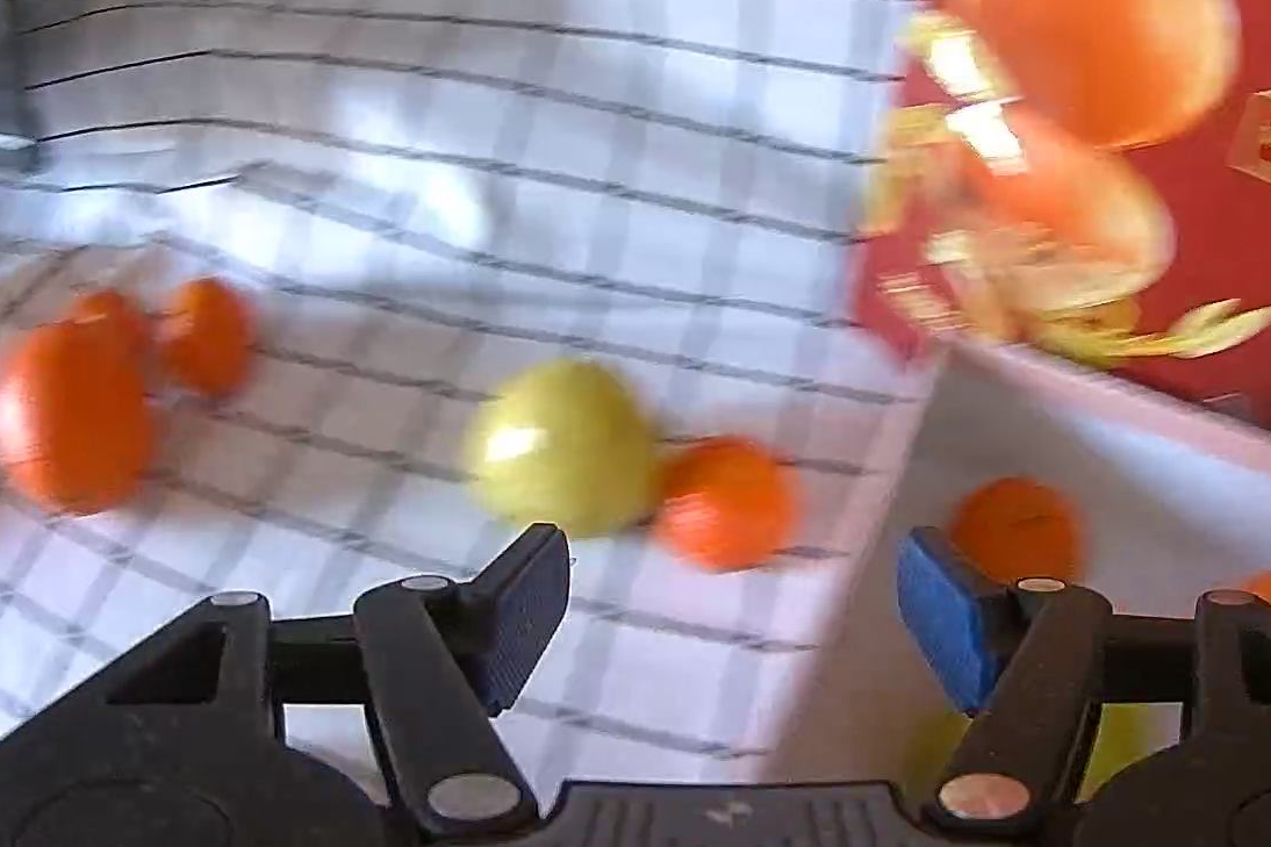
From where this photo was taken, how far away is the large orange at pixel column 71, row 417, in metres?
approx. 0.247 m
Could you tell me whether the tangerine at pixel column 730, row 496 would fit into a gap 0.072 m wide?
yes
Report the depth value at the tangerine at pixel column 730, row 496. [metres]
approx. 0.270 m
